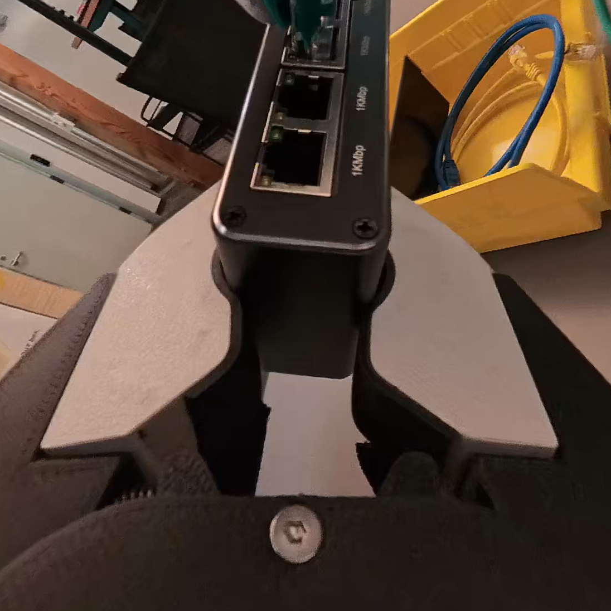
Input: I'd like the distance from the camera to point (18, 9).
Output: 162.8 inches
Input: How far is point (422, 579) from where the picture was taken?
Output: 2.1 inches
Input: distance point (551, 337) and point (285, 198)
Output: 2.1 inches
Input: I want to know how far point (105, 436) is from the camera.
Output: 2.7 inches
Input: what's the real distance point (422, 579) to point (340, 214)
Output: 1.9 inches
